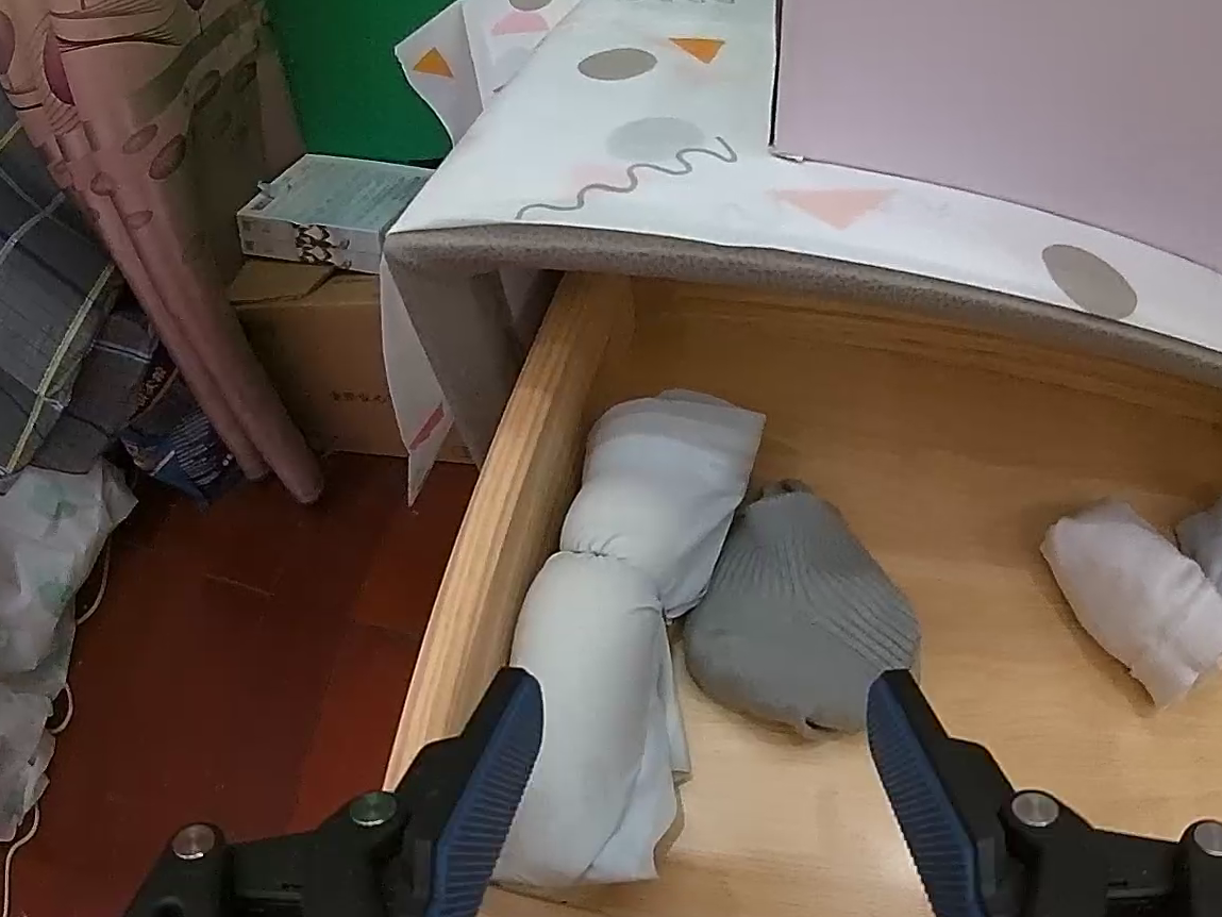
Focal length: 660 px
1. Would a gripper entering from the right border of the photo reach the pale grey-green roll sooner than one entering from the left border?
A) no B) yes
B)
2. Which vertical line of a 3x3 composition grid lies farther from the pale grey-green roll: right or left?
A) left B) right
A)
